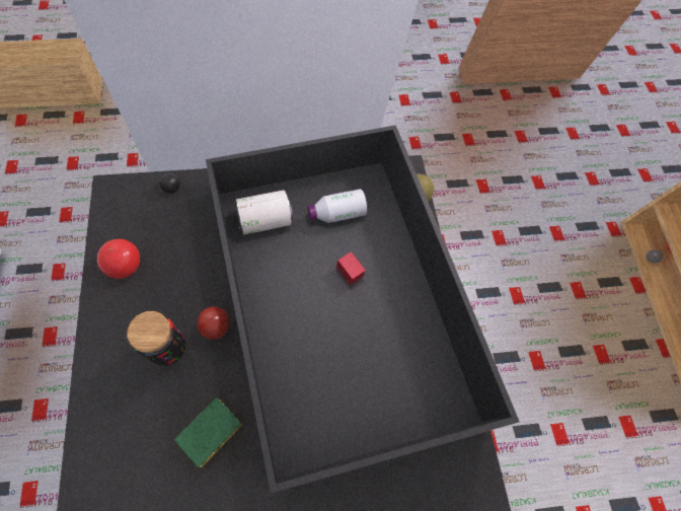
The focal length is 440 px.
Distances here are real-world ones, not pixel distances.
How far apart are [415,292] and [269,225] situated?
0.330m

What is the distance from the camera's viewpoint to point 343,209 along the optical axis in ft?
2.980

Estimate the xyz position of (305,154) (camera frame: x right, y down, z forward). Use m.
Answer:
(-0.075, -0.211, 0.910)

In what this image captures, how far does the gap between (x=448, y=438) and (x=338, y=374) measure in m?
0.223

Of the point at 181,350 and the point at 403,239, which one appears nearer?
the point at 181,350

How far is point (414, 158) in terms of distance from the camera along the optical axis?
1.047 metres

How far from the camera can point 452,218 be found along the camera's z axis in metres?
1.863

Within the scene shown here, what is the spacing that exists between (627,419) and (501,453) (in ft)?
1.576

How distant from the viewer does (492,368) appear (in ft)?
2.433

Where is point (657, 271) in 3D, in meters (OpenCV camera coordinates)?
(1.250, 0.062, 1.850)

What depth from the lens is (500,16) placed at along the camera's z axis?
184.7 cm

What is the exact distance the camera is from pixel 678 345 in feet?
5.675

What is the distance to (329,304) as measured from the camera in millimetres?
875

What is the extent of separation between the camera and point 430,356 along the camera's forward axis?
85.7cm

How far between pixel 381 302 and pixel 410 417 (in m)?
0.220

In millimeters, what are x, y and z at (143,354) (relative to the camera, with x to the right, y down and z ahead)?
(-325, 163, 693)

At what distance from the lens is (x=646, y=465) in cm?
155.5

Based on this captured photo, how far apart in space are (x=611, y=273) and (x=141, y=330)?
181.4 cm

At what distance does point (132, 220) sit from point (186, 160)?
1.912 ft
